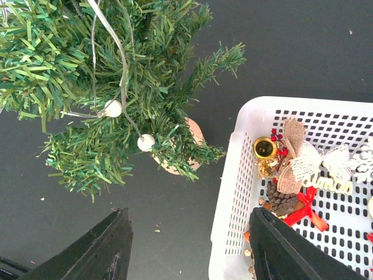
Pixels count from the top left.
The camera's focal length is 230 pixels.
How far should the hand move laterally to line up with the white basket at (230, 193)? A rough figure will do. 0.05 meters to the right
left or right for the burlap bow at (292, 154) right
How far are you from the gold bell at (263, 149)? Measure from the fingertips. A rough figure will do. 0.30 meters
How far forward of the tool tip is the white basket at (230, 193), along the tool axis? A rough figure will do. 0.16 meters
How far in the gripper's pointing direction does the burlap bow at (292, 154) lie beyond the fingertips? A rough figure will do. 0.21 meters
